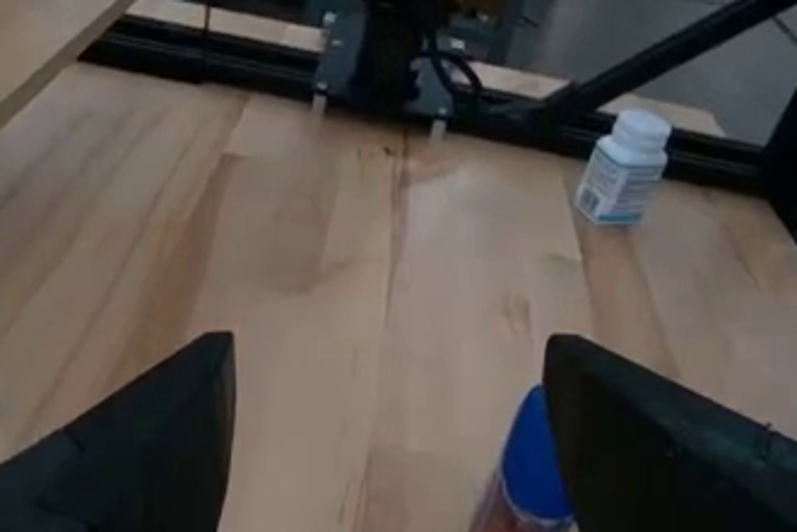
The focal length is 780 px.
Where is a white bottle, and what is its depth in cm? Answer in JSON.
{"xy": [629, 160], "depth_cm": 57.9}
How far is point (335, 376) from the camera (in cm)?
43.0
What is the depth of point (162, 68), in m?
0.703
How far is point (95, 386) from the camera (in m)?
0.394
